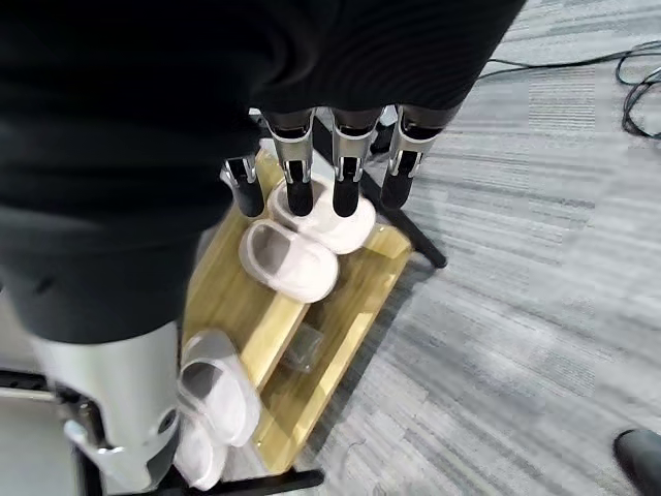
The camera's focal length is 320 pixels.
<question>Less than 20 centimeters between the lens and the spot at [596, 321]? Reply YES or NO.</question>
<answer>NO</answer>
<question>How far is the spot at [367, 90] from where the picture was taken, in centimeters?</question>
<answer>around 7.4 centimeters</answer>
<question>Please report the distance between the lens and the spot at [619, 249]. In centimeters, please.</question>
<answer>around 54.0 centimeters</answer>
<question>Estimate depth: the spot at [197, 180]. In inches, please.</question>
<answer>around 2.2 inches</answer>
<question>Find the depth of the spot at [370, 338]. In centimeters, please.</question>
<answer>around 77.5 centimeters</answer>
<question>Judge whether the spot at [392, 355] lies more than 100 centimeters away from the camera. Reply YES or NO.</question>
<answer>NO</answer>
